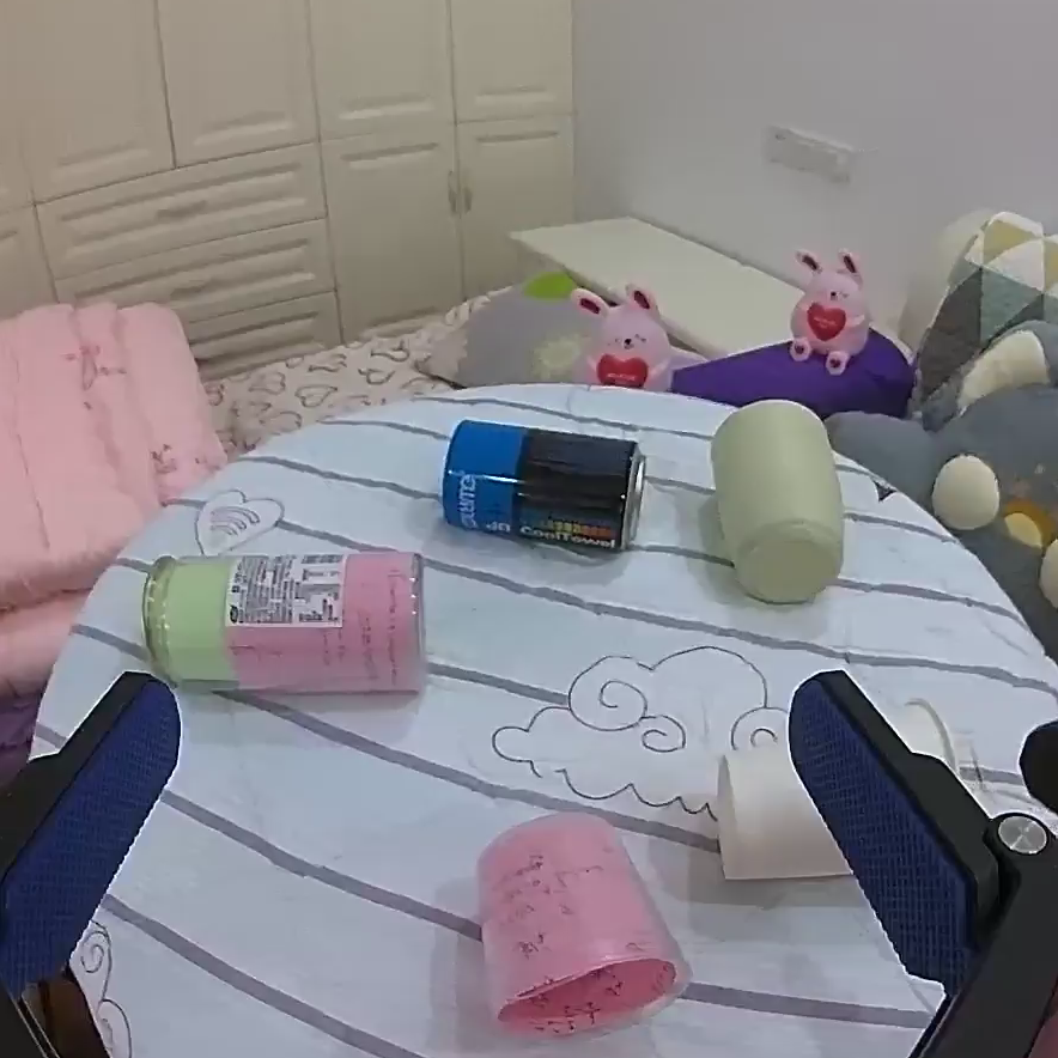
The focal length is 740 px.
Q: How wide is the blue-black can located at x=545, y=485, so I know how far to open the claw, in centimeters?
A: 6.2
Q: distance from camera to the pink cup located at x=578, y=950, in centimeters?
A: 17.7
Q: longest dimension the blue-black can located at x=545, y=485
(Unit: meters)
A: 0.111
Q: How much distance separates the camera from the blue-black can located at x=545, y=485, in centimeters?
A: 40.6
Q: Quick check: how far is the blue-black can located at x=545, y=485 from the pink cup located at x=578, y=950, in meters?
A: 0.263
